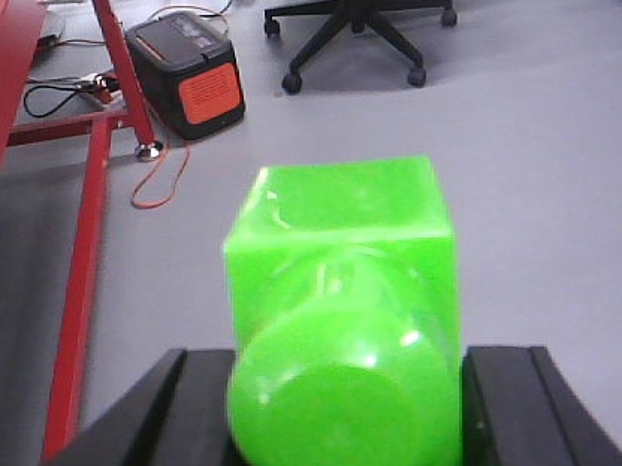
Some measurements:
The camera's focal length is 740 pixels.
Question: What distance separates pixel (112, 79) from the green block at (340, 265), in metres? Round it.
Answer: 2.34 m

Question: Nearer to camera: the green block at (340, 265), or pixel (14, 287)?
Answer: The green block at (340, 265)

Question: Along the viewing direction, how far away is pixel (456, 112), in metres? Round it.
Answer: 2.03 m

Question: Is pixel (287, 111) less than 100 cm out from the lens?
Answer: No

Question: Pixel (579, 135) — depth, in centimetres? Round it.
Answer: 189 cm

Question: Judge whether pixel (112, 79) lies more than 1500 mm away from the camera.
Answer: Yes

